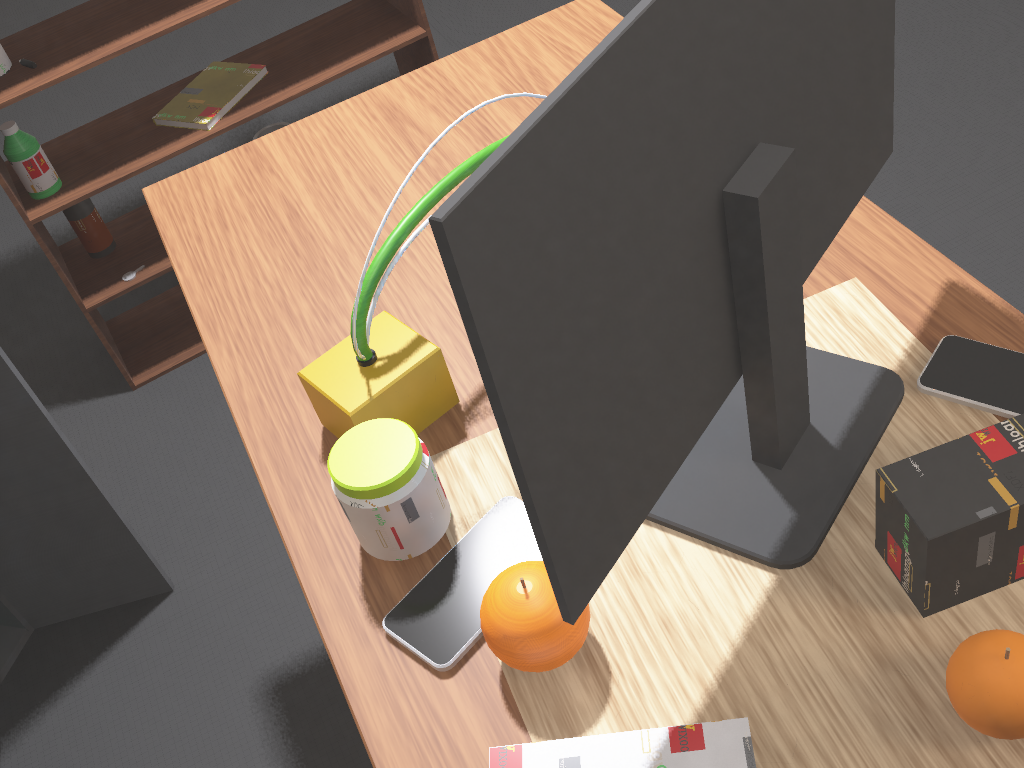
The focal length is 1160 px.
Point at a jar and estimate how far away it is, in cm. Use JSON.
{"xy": [389, 489], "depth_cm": 89.0}
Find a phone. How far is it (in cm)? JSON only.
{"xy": [460, 587], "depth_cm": 91.0}
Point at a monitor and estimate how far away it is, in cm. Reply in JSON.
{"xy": [679, 282], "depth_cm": 73.5}
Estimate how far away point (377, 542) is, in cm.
93.0
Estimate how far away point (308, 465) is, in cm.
105.4
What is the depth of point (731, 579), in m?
0.871
